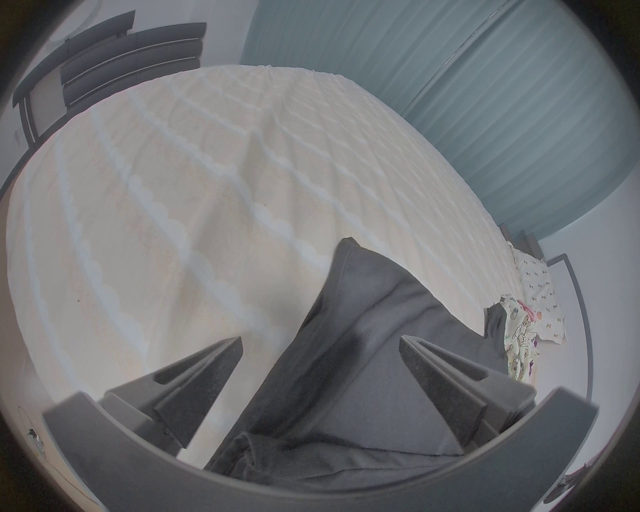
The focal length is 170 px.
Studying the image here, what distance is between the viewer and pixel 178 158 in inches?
5.66

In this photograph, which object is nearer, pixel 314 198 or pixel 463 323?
pixel 314 198

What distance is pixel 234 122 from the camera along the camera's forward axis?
0.646 feet

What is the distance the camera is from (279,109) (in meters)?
0.25

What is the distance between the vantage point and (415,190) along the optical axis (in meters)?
0.34

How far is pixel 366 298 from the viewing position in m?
0.15

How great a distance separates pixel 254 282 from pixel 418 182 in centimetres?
42.7

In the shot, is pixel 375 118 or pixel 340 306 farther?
pixel 375 118

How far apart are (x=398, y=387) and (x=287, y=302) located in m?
0.15

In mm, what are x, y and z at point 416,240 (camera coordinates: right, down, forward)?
(156, -25, 257)

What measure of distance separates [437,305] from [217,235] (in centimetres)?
26.9

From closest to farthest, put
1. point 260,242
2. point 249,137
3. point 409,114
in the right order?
1. point 260,242
2. point 249,137
3. point 409,114

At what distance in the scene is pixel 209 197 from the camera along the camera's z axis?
0.423 feet

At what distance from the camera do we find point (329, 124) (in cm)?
30.5

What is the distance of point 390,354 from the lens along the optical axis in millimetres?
153

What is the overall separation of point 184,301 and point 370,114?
711 mm

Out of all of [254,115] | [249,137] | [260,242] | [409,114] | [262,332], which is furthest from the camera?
[409,114]

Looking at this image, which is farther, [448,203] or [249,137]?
[448,203]

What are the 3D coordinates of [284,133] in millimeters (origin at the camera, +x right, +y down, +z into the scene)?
(-53, -187, 229)

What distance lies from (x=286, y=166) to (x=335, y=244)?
0.384ft

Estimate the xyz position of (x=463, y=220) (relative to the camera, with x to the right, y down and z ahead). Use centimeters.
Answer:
(45.5, -11.3, 44.2)

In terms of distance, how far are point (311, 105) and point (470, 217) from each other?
25.42 inches

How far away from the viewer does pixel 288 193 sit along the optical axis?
0.18 meters
